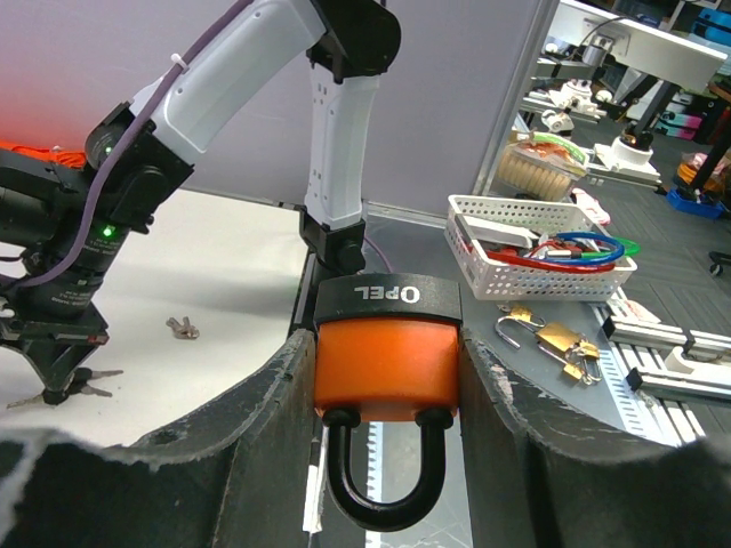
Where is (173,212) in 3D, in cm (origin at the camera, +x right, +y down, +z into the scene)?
(-32.0, -10.2, 84.2)

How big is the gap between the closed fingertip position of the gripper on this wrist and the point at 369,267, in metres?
0.670

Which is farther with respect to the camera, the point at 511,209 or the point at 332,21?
the point at 511,209

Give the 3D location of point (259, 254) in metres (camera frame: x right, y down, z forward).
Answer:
(-0.168, -0.032, 0.801)

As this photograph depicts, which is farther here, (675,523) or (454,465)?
(454,465)

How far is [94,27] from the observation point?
32.67 inches

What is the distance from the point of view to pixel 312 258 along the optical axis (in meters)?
0.814

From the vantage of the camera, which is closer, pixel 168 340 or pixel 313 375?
pixel 313 375

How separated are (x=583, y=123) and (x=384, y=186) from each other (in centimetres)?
77.6

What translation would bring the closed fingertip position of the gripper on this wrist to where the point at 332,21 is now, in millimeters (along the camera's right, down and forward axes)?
(-36, -247, 297)

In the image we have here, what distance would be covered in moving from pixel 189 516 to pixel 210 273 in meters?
0.719

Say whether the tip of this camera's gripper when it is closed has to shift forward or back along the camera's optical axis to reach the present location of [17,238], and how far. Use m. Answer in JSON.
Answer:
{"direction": "forward", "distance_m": 0.259}

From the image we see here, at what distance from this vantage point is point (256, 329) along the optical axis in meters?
0.669

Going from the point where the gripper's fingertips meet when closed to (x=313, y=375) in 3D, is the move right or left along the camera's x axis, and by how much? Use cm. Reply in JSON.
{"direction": "left", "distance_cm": 2.1}

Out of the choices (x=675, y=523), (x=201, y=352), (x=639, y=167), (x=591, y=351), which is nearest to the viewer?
(x=675, y=523)

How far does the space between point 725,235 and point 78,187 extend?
4.025 meters

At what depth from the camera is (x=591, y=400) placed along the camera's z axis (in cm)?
67.3

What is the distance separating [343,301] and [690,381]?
77.5 cm

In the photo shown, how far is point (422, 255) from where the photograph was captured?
0.885 metres

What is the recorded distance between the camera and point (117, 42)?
841 millimetres

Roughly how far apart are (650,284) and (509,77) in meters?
2.193

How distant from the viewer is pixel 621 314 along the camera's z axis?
82.8 cm

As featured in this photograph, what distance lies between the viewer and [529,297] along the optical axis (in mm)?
820

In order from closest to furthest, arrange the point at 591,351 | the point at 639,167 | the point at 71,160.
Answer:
the point at 591,351 < the point at 71,160 < the point at 639,167

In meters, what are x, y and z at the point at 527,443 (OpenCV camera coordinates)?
(0.023, 0.024, 0.069)

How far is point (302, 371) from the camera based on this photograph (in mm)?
116

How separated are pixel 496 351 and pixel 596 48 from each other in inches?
28.77
